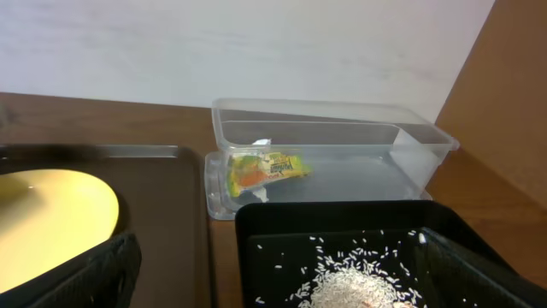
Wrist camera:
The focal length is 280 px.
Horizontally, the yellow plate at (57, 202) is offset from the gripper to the left.
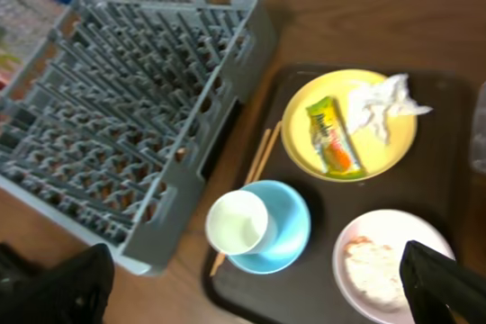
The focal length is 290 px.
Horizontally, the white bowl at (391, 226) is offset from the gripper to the right.
